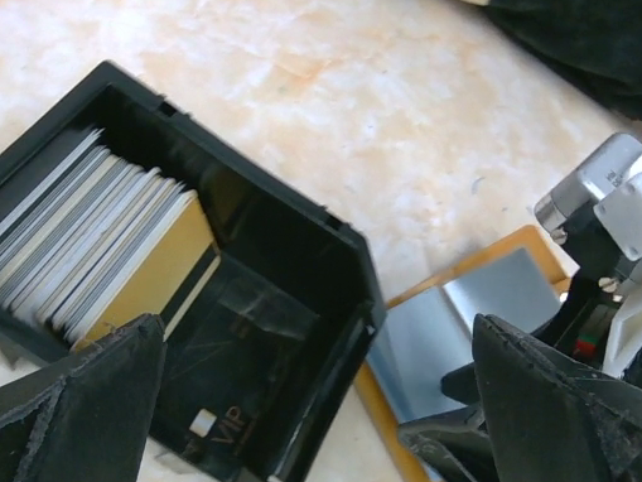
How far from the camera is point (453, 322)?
313 mm

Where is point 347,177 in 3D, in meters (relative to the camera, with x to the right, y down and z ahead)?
(0.017, -0.042, 0.360)

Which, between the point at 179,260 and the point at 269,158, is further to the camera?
the point at 269,158

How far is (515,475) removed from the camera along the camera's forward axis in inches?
4.56

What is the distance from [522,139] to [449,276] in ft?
0.572

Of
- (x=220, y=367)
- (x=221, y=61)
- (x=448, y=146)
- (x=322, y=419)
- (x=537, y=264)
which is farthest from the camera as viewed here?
(x=448, y=146)

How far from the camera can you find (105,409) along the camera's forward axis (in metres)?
0.107

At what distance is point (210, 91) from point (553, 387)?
0.300 meters

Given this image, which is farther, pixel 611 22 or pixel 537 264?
pixel 611 22

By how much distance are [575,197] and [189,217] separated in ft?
0.555

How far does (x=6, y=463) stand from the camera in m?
0.073

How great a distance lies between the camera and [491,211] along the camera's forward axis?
395mm

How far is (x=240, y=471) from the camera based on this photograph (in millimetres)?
200

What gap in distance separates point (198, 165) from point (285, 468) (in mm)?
141

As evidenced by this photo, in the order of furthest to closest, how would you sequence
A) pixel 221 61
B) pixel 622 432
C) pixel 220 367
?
1. pixel 221 61
2. pixel 220 367
3. pixel 622 432

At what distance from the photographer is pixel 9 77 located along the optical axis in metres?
0.302

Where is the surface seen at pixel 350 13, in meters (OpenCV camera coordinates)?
(0.022, -0.174, 0.423)

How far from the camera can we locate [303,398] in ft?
0.816

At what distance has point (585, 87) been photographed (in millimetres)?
483

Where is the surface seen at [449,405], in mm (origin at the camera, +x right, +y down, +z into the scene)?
(71, 92, 300)

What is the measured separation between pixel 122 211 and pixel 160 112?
4.7 cm

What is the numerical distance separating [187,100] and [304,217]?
0.141 meters

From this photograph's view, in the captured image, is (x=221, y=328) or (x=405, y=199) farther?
(x=405, y=199)
